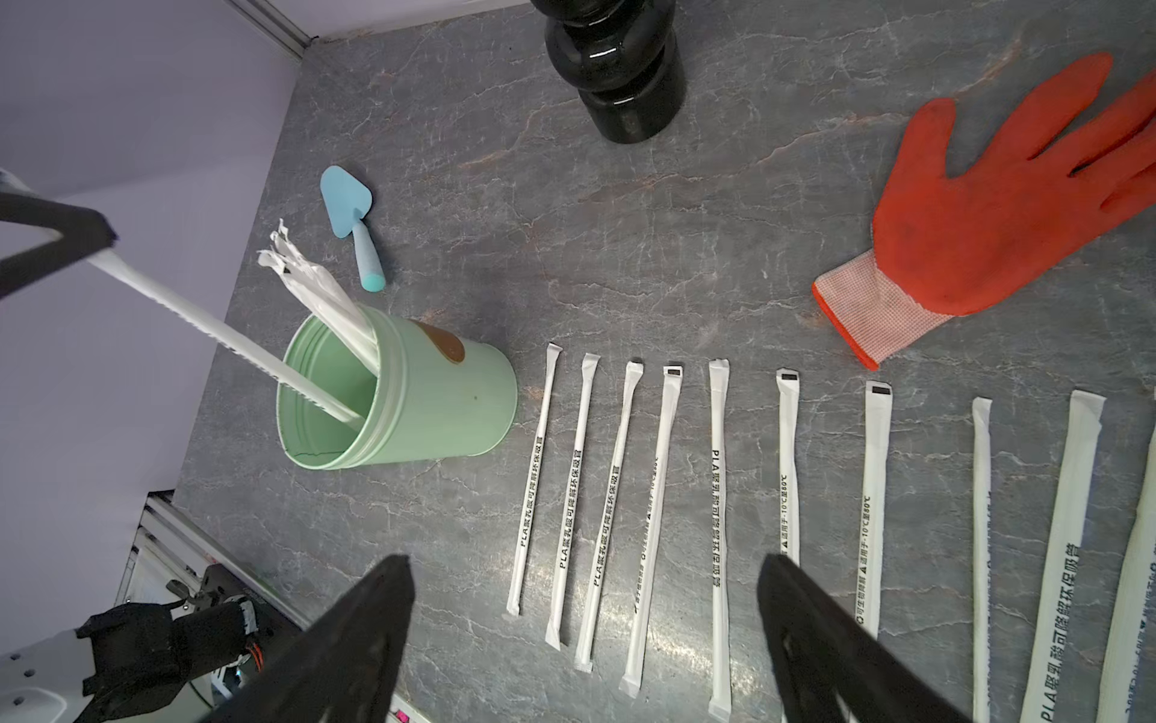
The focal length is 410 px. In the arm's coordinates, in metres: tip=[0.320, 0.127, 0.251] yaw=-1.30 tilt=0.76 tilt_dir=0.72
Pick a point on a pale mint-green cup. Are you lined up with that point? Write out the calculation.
Pale mint-green cup: pixel (439, 405)
Where the gripper would land if lowered straight down: (703, 487)
Gap right in the picture ≈ -0.173 m
Gap up in the picture ≈ 0.054 m
Picture right, in the arm's axes = (cos(yaw), sin(yaw)) = (cos(-1.30), sin(-1.30)) = (0.267, -0.964)
Picture up, in the arm's axes = (-sin(yaw), cos(yaw)) = (0.964, 0.267)
Move = gap right * picture right + gap up * picture up = -0.173 * (0.267, -0.964) + 0.054 * (0.964, 0.267) = (0.006, 0.181) m
Target = tip + move = (0.320, 0.127) + (0.006, 0.181) = (0.326, 0.308) m
Length of the move = sqrt(0.006^2 + 0.181^2) = 0.181 m
Lined up (within 0.02 m)? 0.181 >= 0.02, so no
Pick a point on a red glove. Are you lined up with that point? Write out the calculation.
Red glove: pixel (969, 234)
Where the gripper would land if lowered straight down: (703, 487)
Gap right in the picture ≈ 0.174 m
Gap up in the picture ≈ 0.152 m
Picture right, in the arm's axes = (cos(yaw), sin(yaw)) = (cos(-1.30), sin(-1.30)) = (0.267, -0.964)
Picture up, in the arm's axes = (-sin(yaw), cos(yaw)) = (0.964, 0.267)
Move = gap right * picture right + gap up * picture up = 0.174 * (0.267, -0.964) + 0.152 * (0.964, 0.267) = (0.193, -0.127) m
Target = tip + move = (0.320, 0.127) + (0.193, -0.127) = (0.513, 0.000) m
Length of the move = sqrt(0.193^2 + (-0.127)^2) = 0.231 m
Lined up (within 0.02 m)? 0.231 >= 0.02, so no
